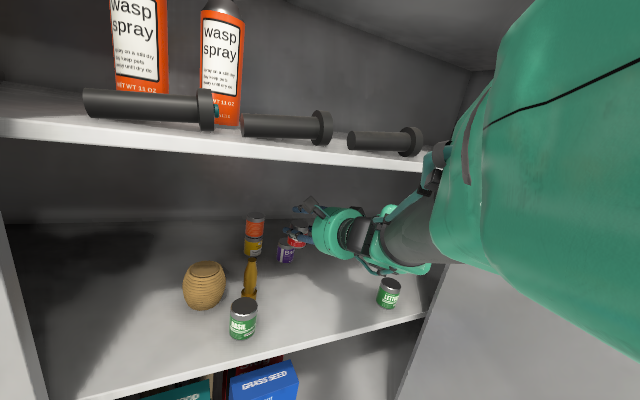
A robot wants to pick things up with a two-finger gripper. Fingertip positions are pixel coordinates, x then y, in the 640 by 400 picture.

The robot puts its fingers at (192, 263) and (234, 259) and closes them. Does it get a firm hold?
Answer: No

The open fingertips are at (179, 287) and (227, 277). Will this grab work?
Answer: Yes

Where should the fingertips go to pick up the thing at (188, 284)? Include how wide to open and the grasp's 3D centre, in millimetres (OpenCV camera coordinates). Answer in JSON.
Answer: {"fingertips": [[179, 285], [228, 280]], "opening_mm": 90, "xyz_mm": [-233, 168, 507]}

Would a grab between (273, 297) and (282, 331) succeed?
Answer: No

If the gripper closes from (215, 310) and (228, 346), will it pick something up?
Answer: No

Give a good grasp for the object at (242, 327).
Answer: [[223, 320], [262, 318]]

